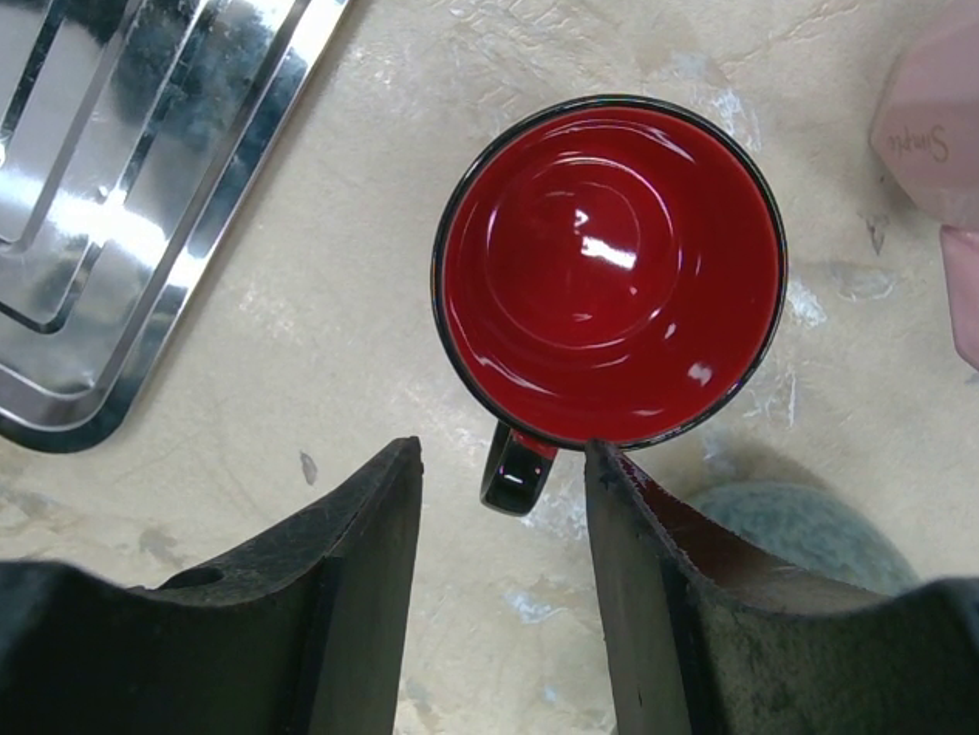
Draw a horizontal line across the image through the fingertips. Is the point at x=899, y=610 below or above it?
below
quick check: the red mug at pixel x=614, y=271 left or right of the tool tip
right
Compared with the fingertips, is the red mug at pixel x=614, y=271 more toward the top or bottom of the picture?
top
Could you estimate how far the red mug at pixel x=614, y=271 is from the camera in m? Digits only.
0.221
